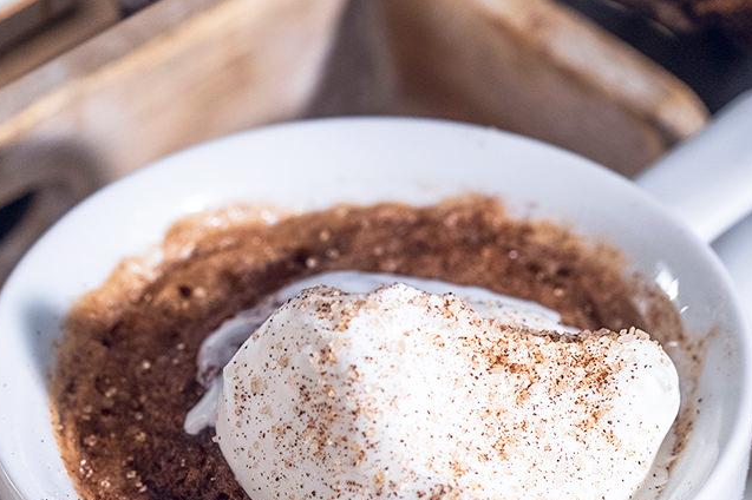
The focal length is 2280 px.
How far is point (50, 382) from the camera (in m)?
0.311
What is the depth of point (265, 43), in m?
0.408
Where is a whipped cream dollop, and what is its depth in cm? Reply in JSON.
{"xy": [435, 441], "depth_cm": 28.5}
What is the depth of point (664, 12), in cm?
45.6
